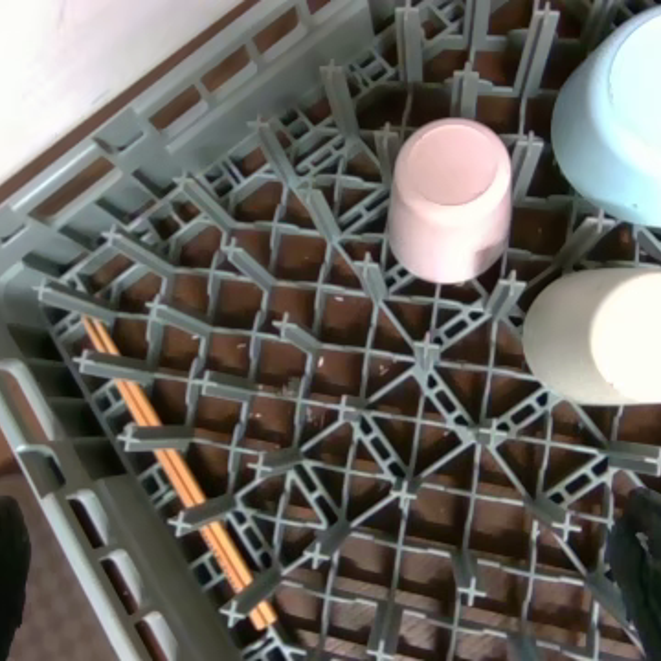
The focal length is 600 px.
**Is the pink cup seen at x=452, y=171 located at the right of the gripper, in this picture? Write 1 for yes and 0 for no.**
1

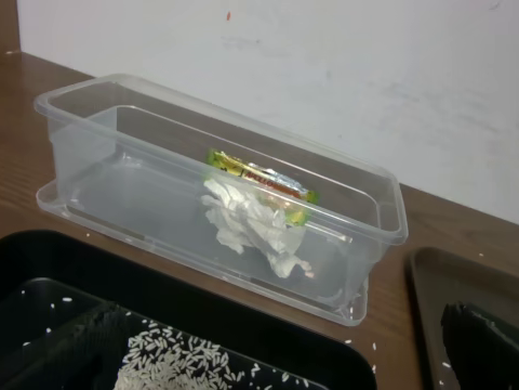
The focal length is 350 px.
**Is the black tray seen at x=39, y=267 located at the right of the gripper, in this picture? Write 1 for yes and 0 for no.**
0

